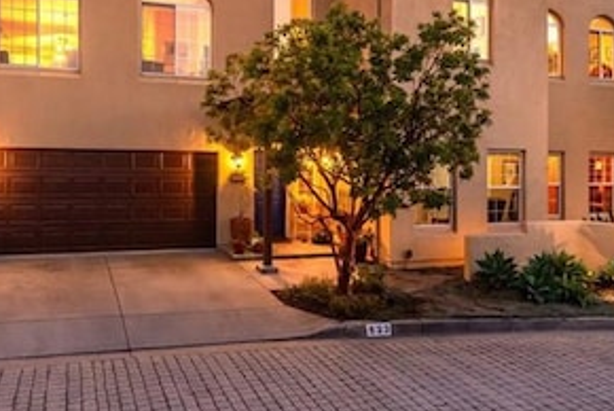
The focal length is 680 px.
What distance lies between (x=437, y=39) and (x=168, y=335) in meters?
5.75

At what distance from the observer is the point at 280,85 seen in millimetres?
10360

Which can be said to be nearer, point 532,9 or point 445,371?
point 445,371

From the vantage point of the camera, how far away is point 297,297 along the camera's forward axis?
11.1 m

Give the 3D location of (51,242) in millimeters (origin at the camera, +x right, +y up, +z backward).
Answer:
(-5407, -750, -14567)

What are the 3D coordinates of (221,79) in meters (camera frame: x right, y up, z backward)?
(-1.52, 2.24, -11.89)

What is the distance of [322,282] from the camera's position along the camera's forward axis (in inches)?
455

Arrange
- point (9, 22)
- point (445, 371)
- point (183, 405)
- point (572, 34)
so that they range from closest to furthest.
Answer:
point (183, 405)
point (445, 371)
point (9, 22)
point (572, 34)

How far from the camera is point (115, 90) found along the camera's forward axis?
574 inches

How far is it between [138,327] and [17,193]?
6.25m

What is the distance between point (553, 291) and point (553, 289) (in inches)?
1.9

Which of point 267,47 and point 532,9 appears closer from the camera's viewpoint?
point 267,47

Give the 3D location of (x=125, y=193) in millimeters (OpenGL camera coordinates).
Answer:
(-3968, 286, -14973)

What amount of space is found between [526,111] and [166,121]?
791cm

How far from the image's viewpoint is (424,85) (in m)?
10.5

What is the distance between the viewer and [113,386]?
744cm

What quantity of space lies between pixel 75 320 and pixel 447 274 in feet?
22.7

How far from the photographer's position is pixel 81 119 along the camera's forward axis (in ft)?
47.3

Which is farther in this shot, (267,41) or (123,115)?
(123,115)

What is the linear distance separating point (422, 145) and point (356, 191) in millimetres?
1216

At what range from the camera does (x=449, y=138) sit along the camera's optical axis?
10375 millimetres

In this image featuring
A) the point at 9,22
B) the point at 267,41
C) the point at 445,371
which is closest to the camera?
the point at 445,371

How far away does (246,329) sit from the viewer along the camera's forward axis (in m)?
9.69
